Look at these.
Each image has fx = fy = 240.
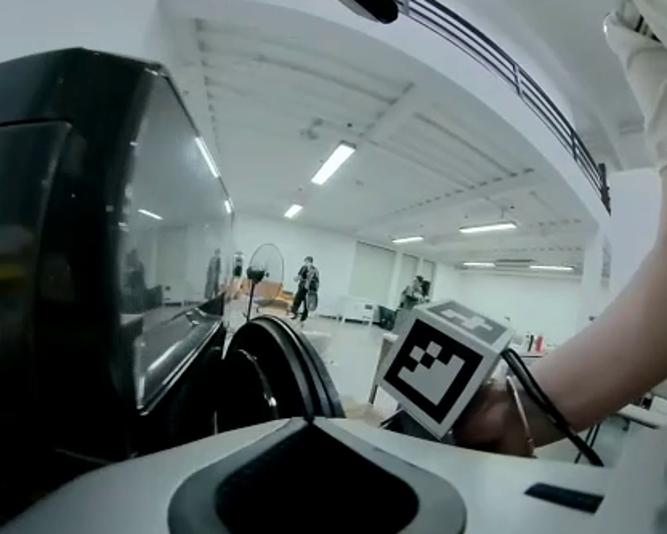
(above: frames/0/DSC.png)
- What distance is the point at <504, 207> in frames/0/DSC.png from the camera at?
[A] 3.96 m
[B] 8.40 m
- A
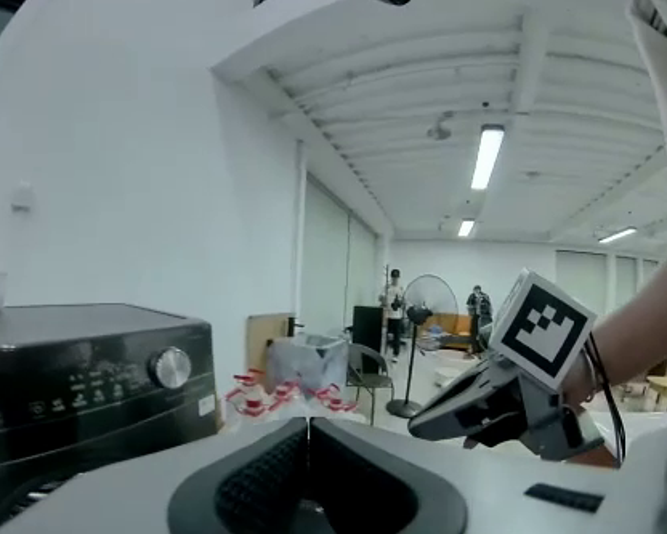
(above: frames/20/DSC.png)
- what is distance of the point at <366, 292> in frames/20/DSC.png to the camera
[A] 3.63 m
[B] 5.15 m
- B
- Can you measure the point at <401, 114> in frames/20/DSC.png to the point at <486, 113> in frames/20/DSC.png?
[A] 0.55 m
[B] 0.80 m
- B
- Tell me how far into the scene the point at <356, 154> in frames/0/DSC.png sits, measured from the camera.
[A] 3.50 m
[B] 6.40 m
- A
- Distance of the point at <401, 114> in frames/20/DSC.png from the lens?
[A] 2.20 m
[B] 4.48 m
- A
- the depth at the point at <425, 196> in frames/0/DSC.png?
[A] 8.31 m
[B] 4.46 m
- B
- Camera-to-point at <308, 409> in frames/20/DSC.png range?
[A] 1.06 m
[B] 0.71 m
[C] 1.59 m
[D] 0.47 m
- A
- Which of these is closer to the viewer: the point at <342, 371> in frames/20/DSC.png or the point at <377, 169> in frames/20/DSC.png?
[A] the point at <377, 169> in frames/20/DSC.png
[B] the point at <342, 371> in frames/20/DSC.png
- B
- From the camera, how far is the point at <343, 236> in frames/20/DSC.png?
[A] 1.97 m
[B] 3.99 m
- B
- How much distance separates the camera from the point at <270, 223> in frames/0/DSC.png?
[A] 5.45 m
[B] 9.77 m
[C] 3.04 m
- A
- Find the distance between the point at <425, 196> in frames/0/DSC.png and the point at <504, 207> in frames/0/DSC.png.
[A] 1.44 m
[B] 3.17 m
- A
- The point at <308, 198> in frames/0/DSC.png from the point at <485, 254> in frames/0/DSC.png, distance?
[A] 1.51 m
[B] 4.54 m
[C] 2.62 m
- B
